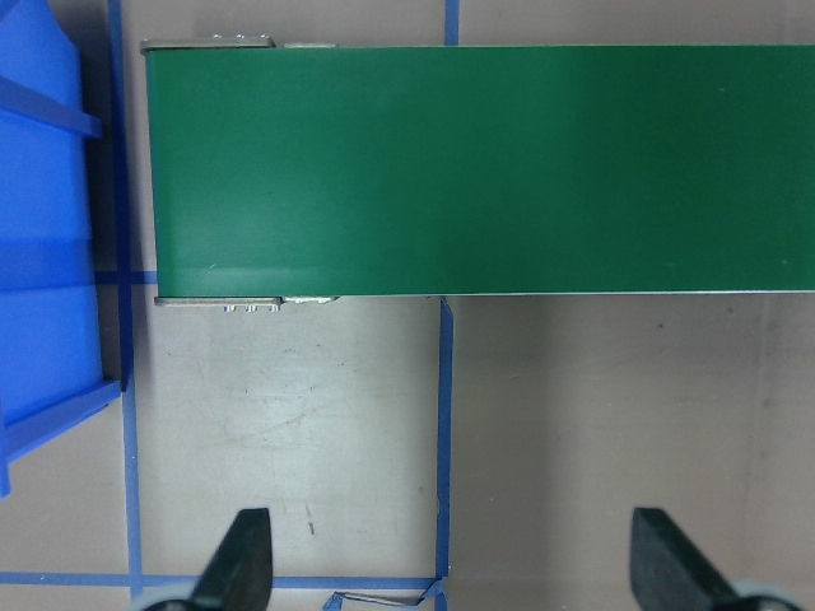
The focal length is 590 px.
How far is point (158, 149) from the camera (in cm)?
36.3
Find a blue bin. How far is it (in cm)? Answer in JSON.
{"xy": [52, 385], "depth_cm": 37.8}
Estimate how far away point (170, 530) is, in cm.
46.1
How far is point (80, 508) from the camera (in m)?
0.458
